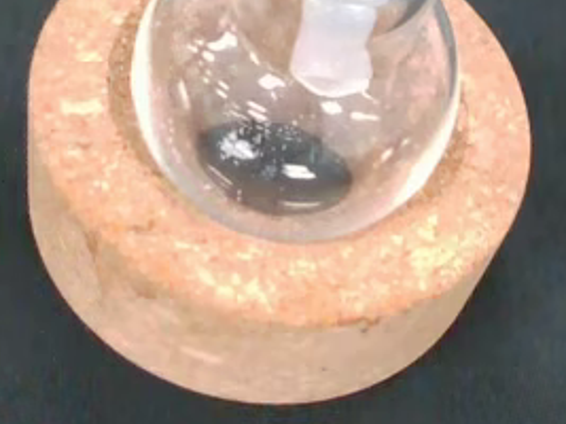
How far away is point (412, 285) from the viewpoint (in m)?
0.18

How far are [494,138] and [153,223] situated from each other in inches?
2.20

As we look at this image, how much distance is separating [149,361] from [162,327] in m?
0.01

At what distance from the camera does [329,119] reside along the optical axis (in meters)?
0.18

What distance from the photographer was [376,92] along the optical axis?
183 millimetres

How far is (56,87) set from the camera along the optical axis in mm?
190

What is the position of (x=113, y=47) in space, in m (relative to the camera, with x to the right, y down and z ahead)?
(-0.025, -0.025, 0.195)

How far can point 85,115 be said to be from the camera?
0.618ft

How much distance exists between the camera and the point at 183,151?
0.18 metres

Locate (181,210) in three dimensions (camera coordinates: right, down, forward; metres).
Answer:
(-0.014, 0.000, 0.183)

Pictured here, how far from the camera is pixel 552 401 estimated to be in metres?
0.21

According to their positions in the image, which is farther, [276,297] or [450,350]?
[450,350]

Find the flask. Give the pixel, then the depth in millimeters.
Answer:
(299, 79), 179 millimeters

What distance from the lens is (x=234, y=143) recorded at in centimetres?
18.3

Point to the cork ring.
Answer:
(270,263)

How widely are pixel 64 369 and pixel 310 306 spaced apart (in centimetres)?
4.3

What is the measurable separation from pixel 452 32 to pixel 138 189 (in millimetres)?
53

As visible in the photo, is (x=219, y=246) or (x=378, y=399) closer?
(x=219, y=246)
